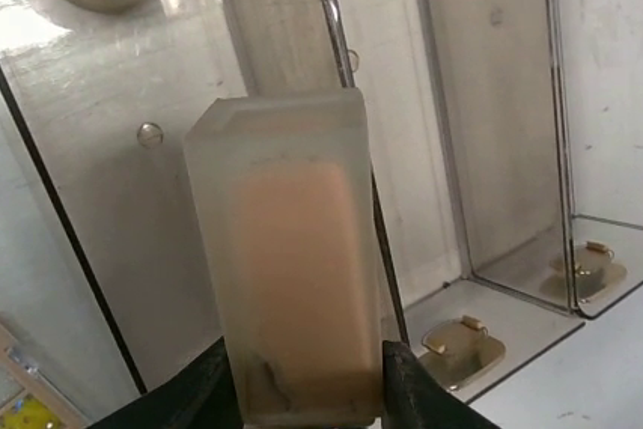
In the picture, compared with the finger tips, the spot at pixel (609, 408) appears lower.
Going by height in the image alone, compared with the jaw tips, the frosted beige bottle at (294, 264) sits higher.
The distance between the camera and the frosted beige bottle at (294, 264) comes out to 110 millimeters.
